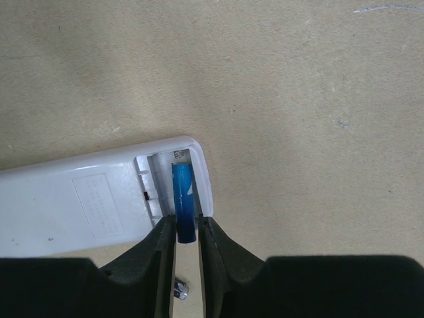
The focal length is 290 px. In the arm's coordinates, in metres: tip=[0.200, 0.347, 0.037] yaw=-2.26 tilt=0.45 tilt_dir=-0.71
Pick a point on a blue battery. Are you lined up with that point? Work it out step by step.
Blue battery: pixel (184, 199)
Where the gripper would land: (187, 213)
Offset right in the picture ~ -0.001 m
Offset up in the picture ~ 0.009 m
Picture right, in the arm's axes = (cos(yaw), sin(yaw)) = (cos(-2.26), sin(-2.26)) = (-0.636, -0.772)
Picture up, in the arm's axes = (-sin(yaw), cos(yaw)) = (0.772, -0.636)
Move = offset right * picture right + offset up * picture up = -0.001 * (-0.636, -0.772) + 0.009 * (0.772, -0.636) = (0.008, -0.005) m
New position = tip + move = (0.200, 0.347) + (0.008, -0.005) = (0.208, 0.342) m
Length of the move = sqrt(0.008**2 + (-0.005)**2) = 0.009 m
Lined up (within 0.02 m)? 0.009 < 0.02, so yes
